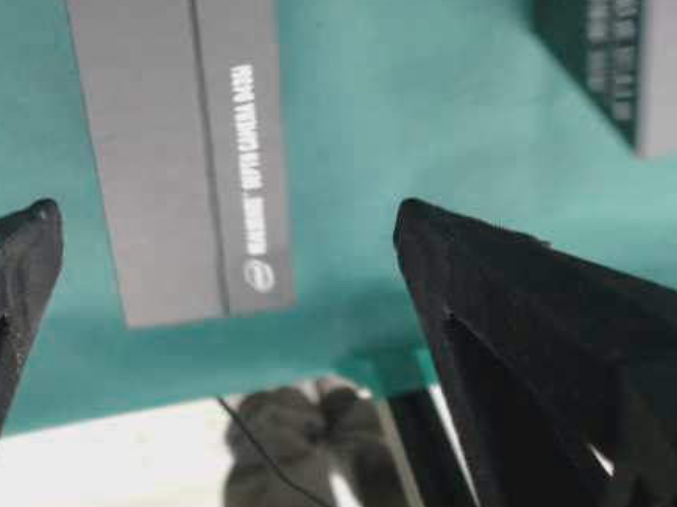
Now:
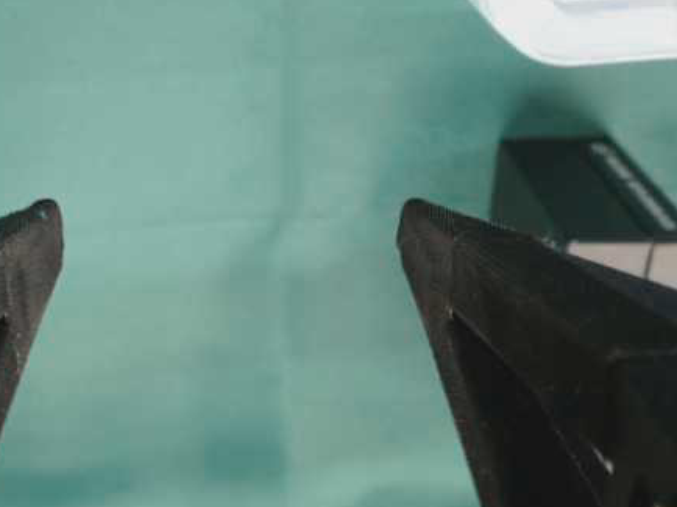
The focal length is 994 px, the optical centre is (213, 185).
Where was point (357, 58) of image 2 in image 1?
out of view
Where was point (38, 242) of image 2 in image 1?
on the gripper
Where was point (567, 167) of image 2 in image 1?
out of view
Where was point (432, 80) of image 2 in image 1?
out of view
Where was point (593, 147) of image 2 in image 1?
out of view
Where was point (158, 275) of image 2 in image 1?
out of view
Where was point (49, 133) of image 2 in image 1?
out of view
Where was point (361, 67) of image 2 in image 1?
out of view
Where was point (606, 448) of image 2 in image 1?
on the gripper
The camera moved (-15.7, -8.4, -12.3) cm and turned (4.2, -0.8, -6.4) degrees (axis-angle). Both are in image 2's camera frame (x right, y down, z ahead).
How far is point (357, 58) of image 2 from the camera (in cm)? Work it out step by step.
In image 1: out of view, so can't triangulate
Depth ≈ 41.1 cm
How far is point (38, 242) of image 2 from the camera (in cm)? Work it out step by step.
In image 1: it moves with the camera, so can't triangulate
Depth ≈ 15.3 cm
